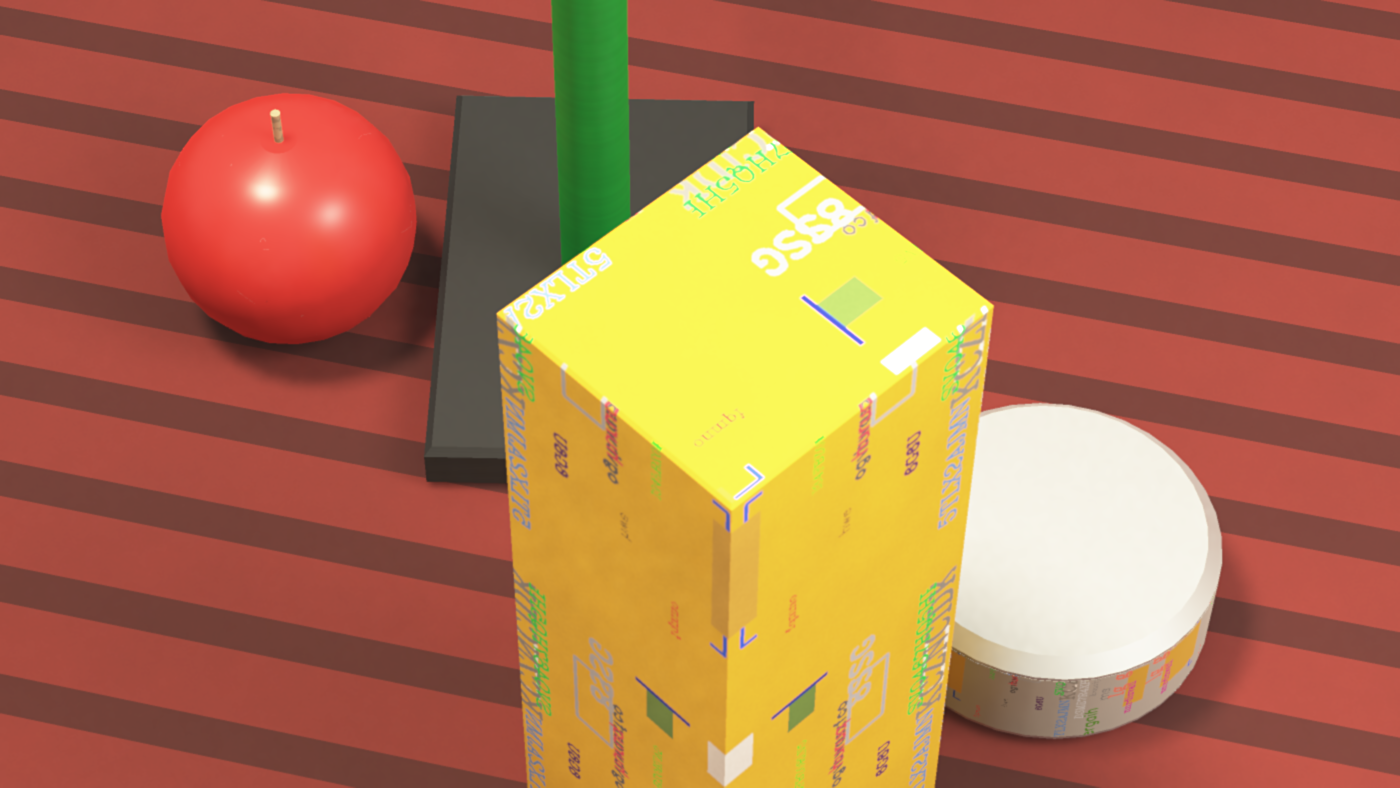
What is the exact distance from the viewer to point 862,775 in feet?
2.46

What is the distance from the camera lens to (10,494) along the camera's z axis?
2.818ft

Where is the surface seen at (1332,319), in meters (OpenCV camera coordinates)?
(0.175, -0.021, 0.899)

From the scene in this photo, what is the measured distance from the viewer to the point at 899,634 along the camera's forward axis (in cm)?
71.5

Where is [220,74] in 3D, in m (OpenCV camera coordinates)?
(-0.141, -0.094, 0.954)

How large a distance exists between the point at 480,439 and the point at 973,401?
8.54 inches

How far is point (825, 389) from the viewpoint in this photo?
2.075 feet

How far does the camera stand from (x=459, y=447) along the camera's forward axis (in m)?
0.85

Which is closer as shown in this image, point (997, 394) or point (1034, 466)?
point (1034, 466)

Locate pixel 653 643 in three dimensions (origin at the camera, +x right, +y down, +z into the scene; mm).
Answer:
(-10, 52, 679)

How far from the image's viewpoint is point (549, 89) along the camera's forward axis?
951 mm

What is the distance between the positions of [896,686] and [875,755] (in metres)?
0.02

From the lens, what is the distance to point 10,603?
0.84 m

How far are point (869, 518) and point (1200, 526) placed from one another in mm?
173

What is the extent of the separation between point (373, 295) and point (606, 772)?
180 mm

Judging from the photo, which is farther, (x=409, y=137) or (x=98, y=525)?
(x=409, y=137)

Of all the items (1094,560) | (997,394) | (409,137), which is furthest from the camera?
(409,137)

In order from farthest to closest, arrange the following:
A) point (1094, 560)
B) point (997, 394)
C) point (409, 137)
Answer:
point (409, 137) > point (997, 394) > point (1094, 560)

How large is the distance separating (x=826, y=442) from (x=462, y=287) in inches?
10.79

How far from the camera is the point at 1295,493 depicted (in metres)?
0.86

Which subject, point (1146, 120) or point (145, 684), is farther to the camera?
point (1146, 120)

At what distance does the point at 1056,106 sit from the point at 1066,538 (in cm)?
18.4

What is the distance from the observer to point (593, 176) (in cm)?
84.6
